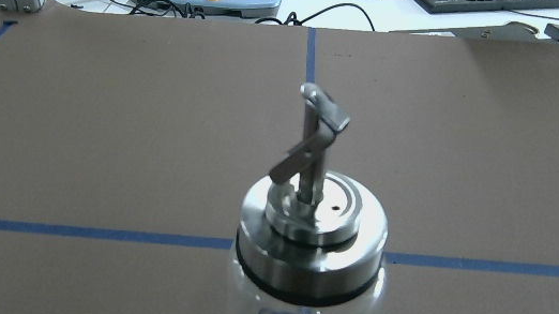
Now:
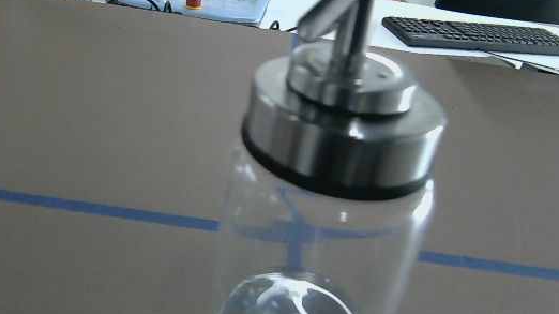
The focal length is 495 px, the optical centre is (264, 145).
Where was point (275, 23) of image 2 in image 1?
[292, 13]
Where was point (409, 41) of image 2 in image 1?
[431, 8]
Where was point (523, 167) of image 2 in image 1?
[528, 158]
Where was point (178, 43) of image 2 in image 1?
[199, 52]
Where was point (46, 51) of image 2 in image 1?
[81, 77]
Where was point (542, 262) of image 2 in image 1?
[536, 258]
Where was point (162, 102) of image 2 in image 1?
[188, 121]
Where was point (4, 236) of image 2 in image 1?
[66, 268]
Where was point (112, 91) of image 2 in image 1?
[143, 114]
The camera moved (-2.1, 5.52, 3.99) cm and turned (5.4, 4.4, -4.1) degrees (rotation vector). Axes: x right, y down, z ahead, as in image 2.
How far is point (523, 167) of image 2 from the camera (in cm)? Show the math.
Same point in image 1: (528, 158)
Lens distortion: small
With the camera's turn undone = (528, 158) rotated by (-5.4, -4.4, 4.1) degrees = (480, 221)
Disparity in y = 221 - 167 = 54 px
Pixels from centre = 221 - 145 = 76 px
Depth = (focal length * move down - pixels from centre * move ahead) / disparity = (495 * 5.52 - 76 * 3.99) / 54 = (2732.4 - 303.24) / 54 = 2429.16 / 54 = 45.0 cm
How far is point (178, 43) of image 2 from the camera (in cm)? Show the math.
Same point in image 1: (199, 52)
Lens distortion: small
With the camera's turn undone = (199, 52) rotated by (-5.4, -4.4, 4.1) degrees = (166, 93)
Disparity in y = 93 - 43 = 50 px
Pixels from centre = 93 - 145 = -52 px
Depth = (focal length * move down - pixels from centre * move ahead) / disparity = (495 * 5.52 - (-52) * 3.99) / 50 = (2732.4 - (-207.48)) / 50 = 2939.88 / 50 = 58.8 cm
